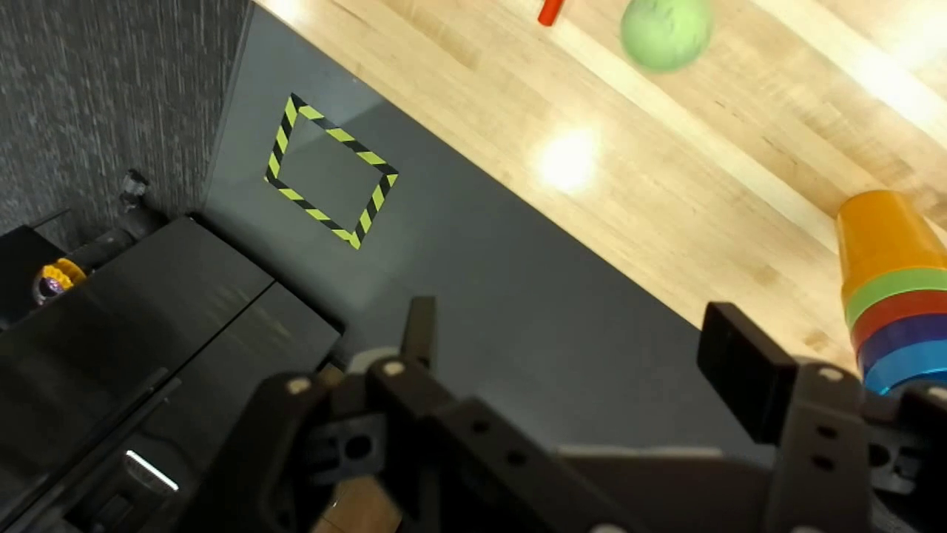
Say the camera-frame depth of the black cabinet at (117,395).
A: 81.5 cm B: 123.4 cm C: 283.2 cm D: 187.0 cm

D

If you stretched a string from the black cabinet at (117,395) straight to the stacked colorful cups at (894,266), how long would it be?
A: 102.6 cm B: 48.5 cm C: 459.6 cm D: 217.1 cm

D

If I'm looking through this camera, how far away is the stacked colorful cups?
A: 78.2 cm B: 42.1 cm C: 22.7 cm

B

